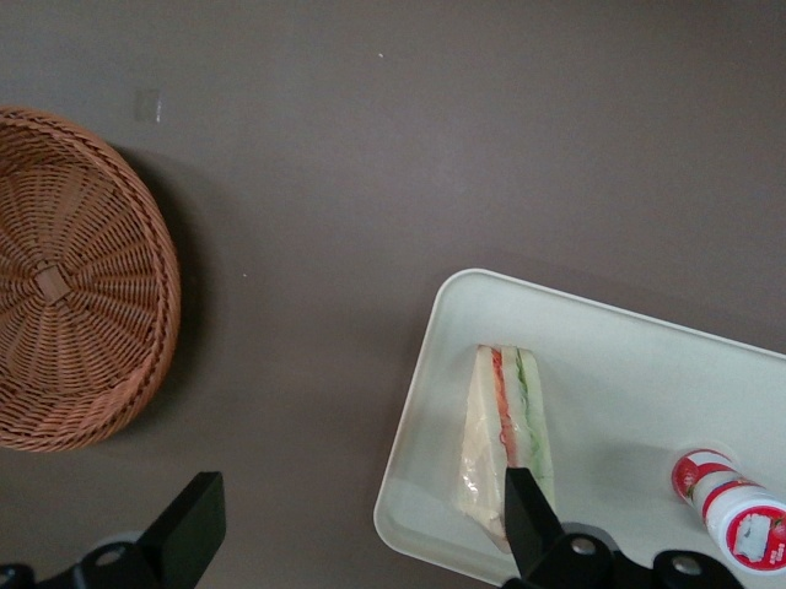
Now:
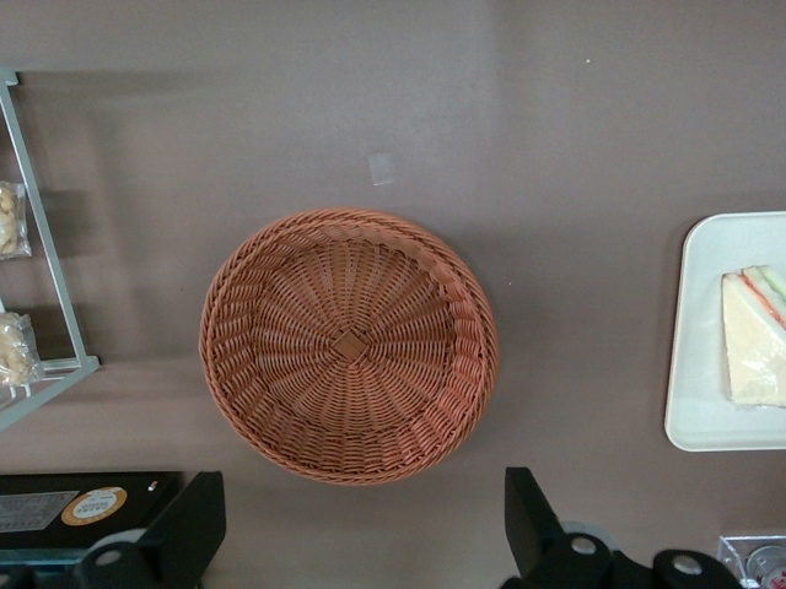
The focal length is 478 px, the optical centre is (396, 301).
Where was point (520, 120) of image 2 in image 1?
[297, 95]
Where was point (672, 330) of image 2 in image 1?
[409, 393]
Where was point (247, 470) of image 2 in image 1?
out of view
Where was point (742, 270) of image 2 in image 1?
[500, 347]
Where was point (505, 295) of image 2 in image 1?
[236, 286]
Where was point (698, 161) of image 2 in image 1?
[477, 201]
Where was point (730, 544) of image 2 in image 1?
out of view
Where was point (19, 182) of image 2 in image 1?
out of view
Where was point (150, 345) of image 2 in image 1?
out of view
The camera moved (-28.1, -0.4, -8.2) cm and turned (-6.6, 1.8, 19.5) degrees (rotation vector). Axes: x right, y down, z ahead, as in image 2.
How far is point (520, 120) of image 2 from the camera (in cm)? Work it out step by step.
In image 1: (297, 95)
Lens distortion: small
With the camera's turn undone = (297, 95) rotated by (6.6, -1.8, -19.5) degrees = (199, 76)
Shift in x = 199 − 520 = -321 px
Pixels from centre = 199 − 396 = -197 px
Depth = (focal length × move right − pixels from centre × move ahead) ÷ shift = (478 × (-28.1) − (-197) × (-8.2)) ÷ (-321) = (-13431.8 − 1615.4) ÷ (-321) = -15047.2 ÷ (-321) = 46.9 cm
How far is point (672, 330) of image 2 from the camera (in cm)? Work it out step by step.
In image 1: (409, 393)
Lens distortion: small
With the camera's turn undone = (409, 393) rotated by (6.6, -1.8, -19.5) degrees = (414, 331)
Shift in x = 414 − 672 = -258 px
Pixels from centre = 414 − 396 = 18 px
Depth = (focal length × move right − pixels from centre × move ahead) ÷ shift = (478 × (-28.1) − 18 × (-8.2)) ÷ (-258) = (-13431.8 − (-147.6)) ÷ (-258) = -13284.2 ÷ (-258) = 51.5 cm
